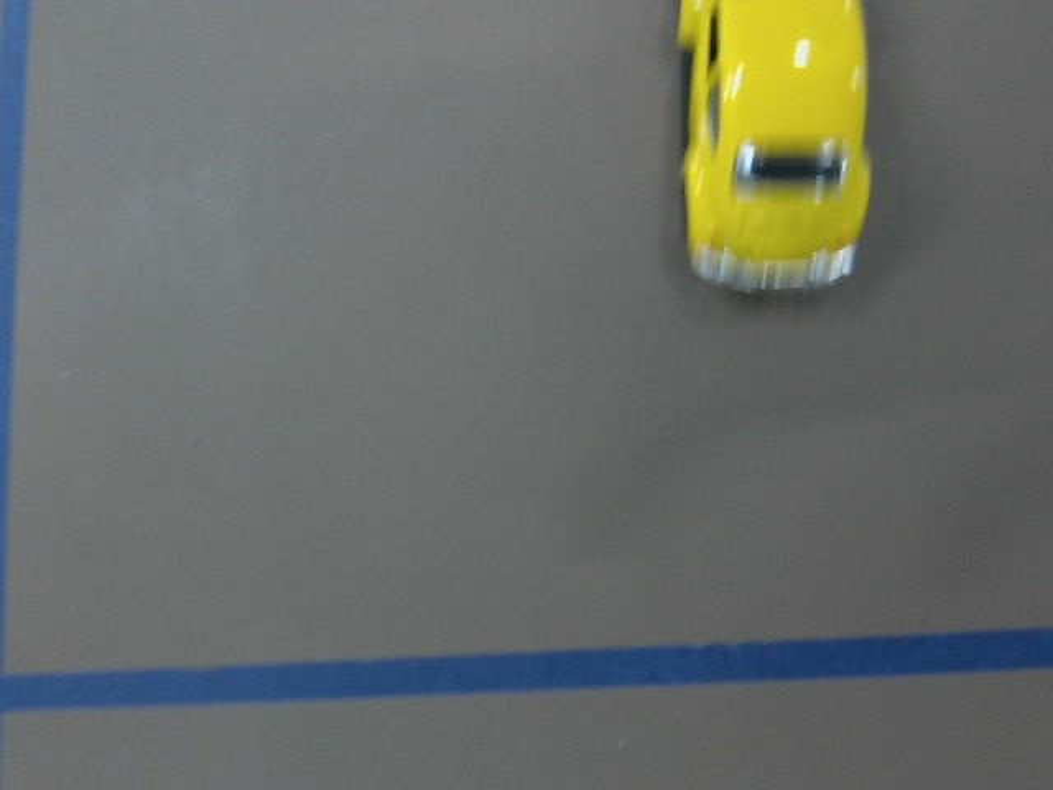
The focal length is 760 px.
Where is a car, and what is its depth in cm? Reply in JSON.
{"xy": [777, 160], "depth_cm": 18.9}
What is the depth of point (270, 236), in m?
0.226
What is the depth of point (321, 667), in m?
0.206
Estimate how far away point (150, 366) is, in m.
0.222
